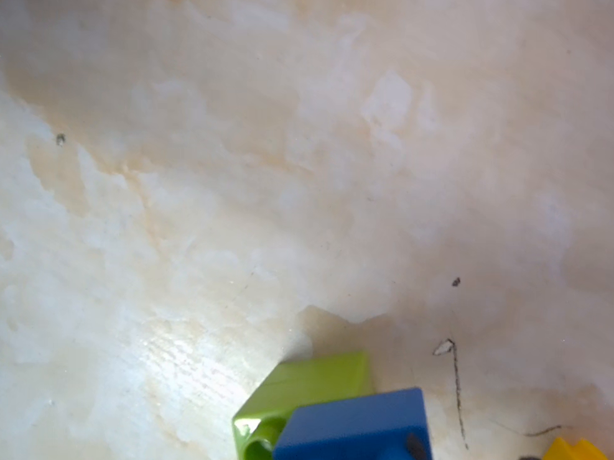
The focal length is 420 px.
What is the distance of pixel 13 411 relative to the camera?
166 millimetres

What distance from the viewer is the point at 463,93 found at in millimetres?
130

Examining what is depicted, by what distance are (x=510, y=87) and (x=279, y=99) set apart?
0.247 ft

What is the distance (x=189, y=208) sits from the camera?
0.496 ft

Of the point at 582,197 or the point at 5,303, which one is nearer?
the point at 582,197

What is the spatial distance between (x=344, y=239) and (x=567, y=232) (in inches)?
2.89

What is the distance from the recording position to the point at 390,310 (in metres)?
0.136

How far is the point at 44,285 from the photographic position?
0.534 ft

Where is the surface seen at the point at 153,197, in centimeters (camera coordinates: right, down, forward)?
(-4.9, -1.0, 15.4)

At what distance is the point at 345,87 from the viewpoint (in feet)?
0.456

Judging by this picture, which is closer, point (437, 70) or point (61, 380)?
point (437, 70)

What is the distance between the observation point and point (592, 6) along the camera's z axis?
0.121 m

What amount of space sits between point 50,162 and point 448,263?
13.7 cm

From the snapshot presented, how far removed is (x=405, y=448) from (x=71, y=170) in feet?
0.454

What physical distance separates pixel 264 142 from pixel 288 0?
0.043m

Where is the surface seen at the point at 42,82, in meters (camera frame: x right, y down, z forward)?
(-0.085, -0.045, 0.162)

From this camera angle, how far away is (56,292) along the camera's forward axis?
0.162 metres

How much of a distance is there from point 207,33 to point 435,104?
78 millimetres

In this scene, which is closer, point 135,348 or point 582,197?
point 582,197

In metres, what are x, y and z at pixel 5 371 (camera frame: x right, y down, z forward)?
(-0.100, 0.046, 0.166)

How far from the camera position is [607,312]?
0.119m
